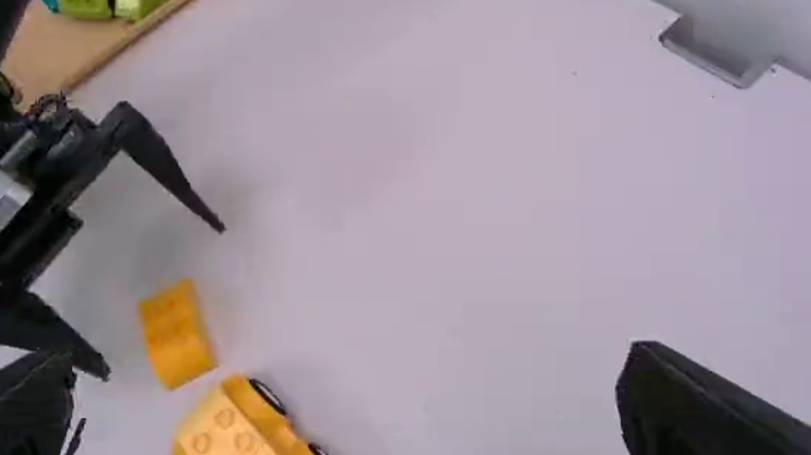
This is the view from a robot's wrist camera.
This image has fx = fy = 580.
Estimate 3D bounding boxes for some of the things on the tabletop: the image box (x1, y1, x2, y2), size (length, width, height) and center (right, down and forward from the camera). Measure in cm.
orange toy block: [139, 280, 215, 389], [5.4, 3.7, 2.2], [-13.7, 6.6, 34.9] cm

